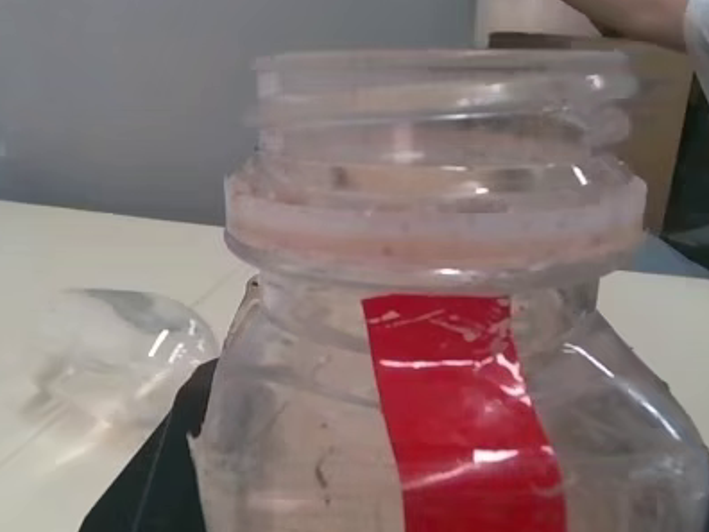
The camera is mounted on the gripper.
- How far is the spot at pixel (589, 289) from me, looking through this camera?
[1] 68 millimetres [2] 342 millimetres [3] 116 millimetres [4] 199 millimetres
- 1
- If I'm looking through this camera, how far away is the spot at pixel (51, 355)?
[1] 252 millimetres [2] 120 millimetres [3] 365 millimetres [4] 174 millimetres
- 3
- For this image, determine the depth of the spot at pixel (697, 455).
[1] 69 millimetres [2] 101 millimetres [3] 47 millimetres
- 1
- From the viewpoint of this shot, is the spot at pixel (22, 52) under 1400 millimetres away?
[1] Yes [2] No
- 1
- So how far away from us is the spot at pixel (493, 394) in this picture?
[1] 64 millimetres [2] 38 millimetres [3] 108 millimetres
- 1
